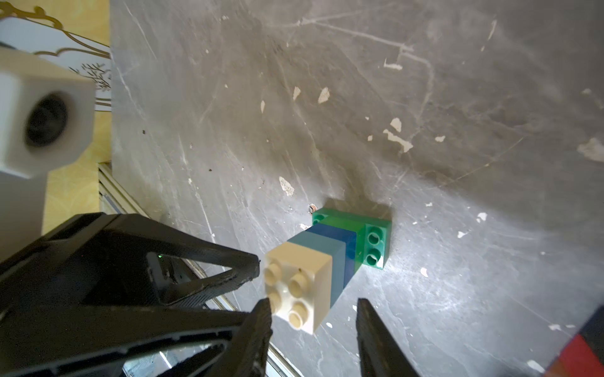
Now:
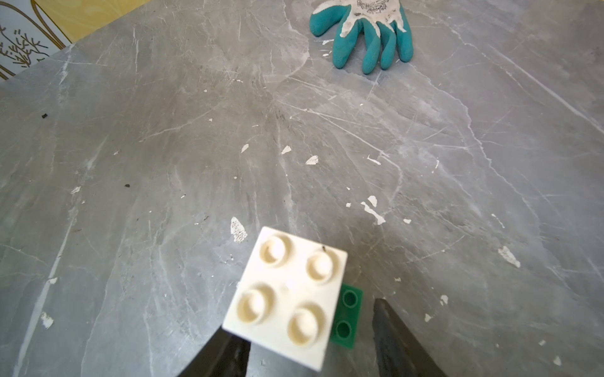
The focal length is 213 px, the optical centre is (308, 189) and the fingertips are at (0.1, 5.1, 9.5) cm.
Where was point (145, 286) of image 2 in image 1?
[253, 233]
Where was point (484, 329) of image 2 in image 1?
[529, 239]
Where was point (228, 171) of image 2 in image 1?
[260, 136]
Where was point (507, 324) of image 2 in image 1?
[563, 233]
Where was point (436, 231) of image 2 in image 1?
[480, 142]
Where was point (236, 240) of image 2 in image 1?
[288, 194]
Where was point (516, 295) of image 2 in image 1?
[590, 201]
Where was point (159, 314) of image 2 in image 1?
[267, 247]
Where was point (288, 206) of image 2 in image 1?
[315, 155]
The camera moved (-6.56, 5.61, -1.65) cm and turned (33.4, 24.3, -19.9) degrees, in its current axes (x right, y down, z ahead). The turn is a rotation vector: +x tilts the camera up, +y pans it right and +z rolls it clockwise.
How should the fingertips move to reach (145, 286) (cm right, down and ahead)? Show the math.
In image 1: (253, 233)
Lens distortion: small
Without the rotation = (253, 233) rotated by (-33.4, -24.3, 19.9) degrees = (26, 381)
Parallax in x = 26 - 145 = -119 px
Pixels from centre = 26 - 308 = -282 px
Depth = (focal length * move right - pixels from centre * move ahead) / parallax = (213 * (-6.56) - (-282) * (-1.65)) / (-119) = (-1397.28 - 465.3) / (-119) = -1862.58 / (-119) = 15.7 cm
Right of the camera: about -12.1 cm
Down from the camera: about 6.7 cm
From the fingertips = (right, down, depth) - fingertips = (-12.1, 6.7, 15.7) - (0.1, 5.1, 9.5) = (-12.2, 1.6, 6.2) cm
Is that point where the fingertips would close? no
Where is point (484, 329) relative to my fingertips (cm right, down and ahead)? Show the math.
In image 1: (529, 239)
Lens distortion: small
Without the rotation = (529, 239) rotated by (-33.4, -24.3, 19.9) degrees = (394, 442)
Parallax in y = 442 - 329 = 113 px
Pixels from centre = 442 - 189 = 253 px
Depth = (focal length * move down - pixels from centre * move ahead) / parallax = (213 * 5.61 - 253 * (-1.65)) / 113 = (1194.93 - (-417.45)) / 113 = 1612.38 / 113 = 14.3 cm
Right of the camera: about 11.8 cm
Down from the camera: about 8.8 cm
From the fingertips = (right, down, depth) - fingertips = (11.8, 8.8, 14.3) - (0.1, 5.1, 9.5) = (11.7, 3.7, 4.8) cm
Is that point where the fingertips would close? no
